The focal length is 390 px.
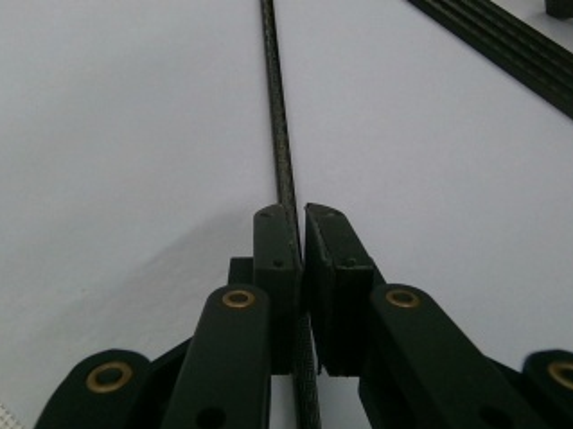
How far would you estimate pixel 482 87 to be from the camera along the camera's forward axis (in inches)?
5.73

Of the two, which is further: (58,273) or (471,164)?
(471,164)

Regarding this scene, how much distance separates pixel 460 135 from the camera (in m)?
0.137

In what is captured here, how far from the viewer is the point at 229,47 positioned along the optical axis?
13.5 centimetres

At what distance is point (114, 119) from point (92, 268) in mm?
48

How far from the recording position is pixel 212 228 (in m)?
0.113

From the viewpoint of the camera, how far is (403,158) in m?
0.130

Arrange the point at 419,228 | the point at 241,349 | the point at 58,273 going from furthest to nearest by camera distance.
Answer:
the point at 419,228 > the point at 58,273 > the point at 241,349

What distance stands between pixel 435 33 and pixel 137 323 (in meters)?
0.146

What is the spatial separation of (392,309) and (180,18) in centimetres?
12.3

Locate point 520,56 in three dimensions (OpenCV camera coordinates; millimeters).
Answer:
(86, -58, 148)

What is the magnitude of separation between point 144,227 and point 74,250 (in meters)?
0.020

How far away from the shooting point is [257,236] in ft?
0.287

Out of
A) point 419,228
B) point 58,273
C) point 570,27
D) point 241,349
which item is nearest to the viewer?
point 241,349

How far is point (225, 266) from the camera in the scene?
4.33 inches

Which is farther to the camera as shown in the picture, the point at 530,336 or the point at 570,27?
the point at 570,27

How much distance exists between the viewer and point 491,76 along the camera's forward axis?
0.148 m

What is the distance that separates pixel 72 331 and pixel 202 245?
0.134ft

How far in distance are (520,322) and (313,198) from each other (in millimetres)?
71

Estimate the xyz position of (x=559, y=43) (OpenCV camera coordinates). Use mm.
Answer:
(108, -68, 160)

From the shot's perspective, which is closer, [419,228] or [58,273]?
[58,273]

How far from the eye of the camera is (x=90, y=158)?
0.114 metres

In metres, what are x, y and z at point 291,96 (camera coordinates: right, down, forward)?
(0.002, -0.040, 0.132)
